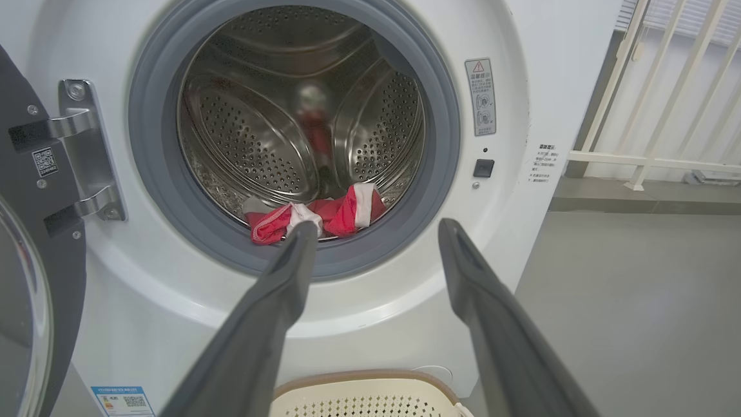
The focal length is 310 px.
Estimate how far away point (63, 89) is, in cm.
26.6
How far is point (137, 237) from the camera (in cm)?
34.6
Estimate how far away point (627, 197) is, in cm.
151.1
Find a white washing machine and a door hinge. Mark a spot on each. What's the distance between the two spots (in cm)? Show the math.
White washing machine: at (142, 35), depth ≈ 26.3 cm
Door hinge: at (76, 127), depth ≈ 26.7 cm
Difference in the image plane ≈ 10.1 cm
Depth difference = 26.7 − 26.3 = 0.4 cm
Total distance = √(difference in the image plane² + depth difference²) = √(10.1² + 0.4²) = 10.1 cm
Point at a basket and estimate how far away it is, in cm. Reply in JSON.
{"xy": [374, 393], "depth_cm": 49.5}
